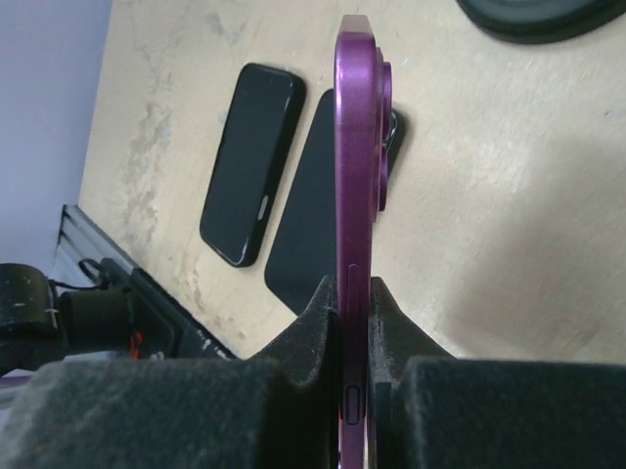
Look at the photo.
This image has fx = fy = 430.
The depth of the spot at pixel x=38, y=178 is 632 millimetres.
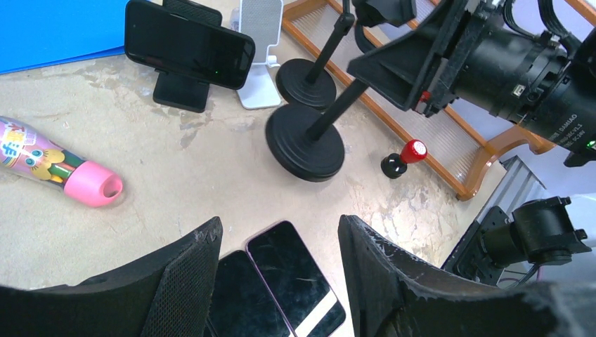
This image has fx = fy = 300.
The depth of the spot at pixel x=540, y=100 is 203 millimetres.
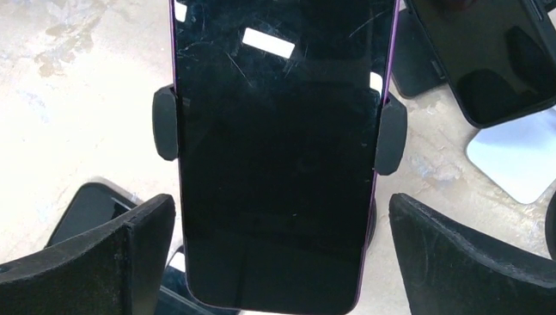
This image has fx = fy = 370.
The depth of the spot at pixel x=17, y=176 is 337 millimetres.
